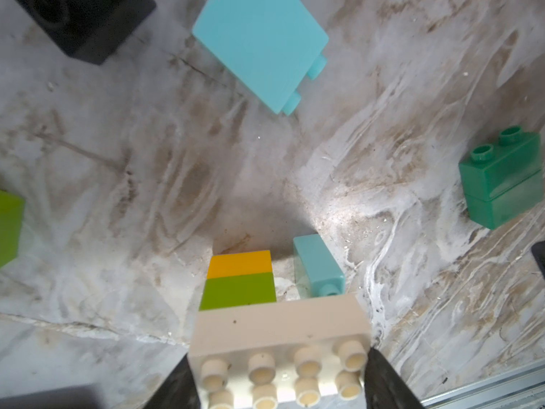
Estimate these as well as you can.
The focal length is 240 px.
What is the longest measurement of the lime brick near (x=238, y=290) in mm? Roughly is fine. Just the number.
31

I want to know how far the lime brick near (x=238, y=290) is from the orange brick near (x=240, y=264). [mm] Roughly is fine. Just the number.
18

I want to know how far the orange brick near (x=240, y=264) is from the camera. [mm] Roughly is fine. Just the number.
120

